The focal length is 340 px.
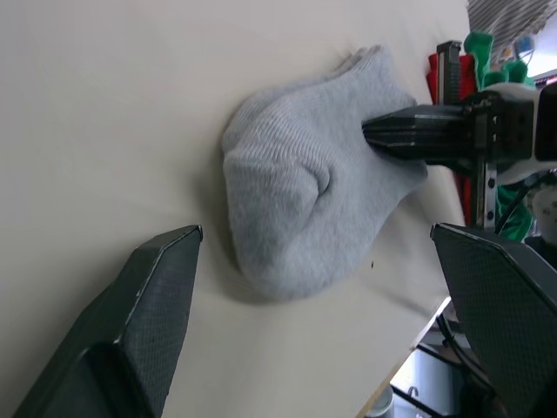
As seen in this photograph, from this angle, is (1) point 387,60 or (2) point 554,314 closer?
(2) point 554,314

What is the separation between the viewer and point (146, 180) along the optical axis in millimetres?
95

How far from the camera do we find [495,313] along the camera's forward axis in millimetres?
72

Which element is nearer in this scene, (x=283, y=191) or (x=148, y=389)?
(x=148, y=389)

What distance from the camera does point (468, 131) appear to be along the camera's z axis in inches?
7.57

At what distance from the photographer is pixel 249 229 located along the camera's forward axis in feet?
0.30

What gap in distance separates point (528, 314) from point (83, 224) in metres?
0.10

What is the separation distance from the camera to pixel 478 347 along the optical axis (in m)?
0.08

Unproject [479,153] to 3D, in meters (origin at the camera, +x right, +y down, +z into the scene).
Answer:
(0.117, -0.031, 0.196)

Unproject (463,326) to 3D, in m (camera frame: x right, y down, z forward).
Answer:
(0.046, 0.029, 0.084)

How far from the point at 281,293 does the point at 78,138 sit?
0.07 meters

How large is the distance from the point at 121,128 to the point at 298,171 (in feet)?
0.16

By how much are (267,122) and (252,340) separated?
71mm

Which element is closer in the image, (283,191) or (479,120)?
(283,191)

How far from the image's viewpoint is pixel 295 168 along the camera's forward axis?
3.63 inches

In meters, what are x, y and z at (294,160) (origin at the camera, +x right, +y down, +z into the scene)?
(0.005, -0.013, 0.094)

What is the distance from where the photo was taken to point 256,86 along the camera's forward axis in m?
0.14

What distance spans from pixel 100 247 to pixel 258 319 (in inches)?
2.22

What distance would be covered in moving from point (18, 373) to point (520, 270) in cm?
10.3

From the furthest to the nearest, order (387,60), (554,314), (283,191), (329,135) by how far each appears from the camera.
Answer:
(387,60) → (329,135) → (283,191) → (554,314)

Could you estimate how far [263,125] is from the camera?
0.09 meters

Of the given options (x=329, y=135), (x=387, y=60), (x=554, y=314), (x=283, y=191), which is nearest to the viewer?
(x=554, y=314)

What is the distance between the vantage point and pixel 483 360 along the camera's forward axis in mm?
75
